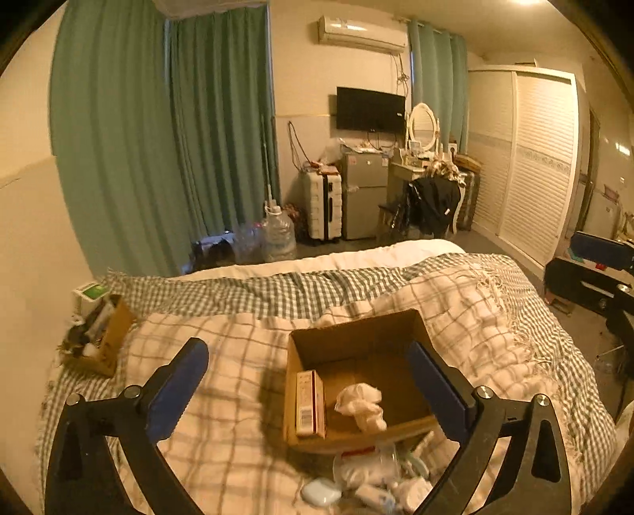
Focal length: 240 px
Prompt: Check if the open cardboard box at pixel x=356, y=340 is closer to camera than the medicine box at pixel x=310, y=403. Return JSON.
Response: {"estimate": false}

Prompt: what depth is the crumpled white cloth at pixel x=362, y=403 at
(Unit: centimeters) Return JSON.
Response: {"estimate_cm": 33.3}

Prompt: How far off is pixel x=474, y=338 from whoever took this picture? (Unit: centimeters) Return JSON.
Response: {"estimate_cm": 37.4}

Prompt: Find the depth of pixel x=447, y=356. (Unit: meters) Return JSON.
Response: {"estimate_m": 0.363}

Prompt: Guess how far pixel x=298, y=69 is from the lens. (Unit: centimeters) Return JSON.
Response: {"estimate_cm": 166.6}

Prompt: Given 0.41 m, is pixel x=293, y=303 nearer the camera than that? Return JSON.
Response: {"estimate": false}

